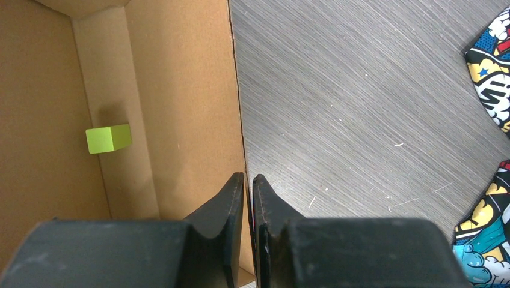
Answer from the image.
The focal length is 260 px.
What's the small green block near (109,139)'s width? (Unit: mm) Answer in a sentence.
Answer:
The true width of the small green block near (109,139) is 25 millimeters.
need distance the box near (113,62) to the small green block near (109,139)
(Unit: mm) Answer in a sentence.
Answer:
In the real scene, the box near (113,62) and the small green block near (109,139) are separated by 84 millimeters, point to point.
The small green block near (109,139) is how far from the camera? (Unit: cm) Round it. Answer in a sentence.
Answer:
From where the picture was taken, the small green block near (109,139) is about 26 centimeters away.
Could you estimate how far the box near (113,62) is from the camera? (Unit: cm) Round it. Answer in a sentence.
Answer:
The estimated depth of the box near (113,62) from the camera is 28 centimeters.
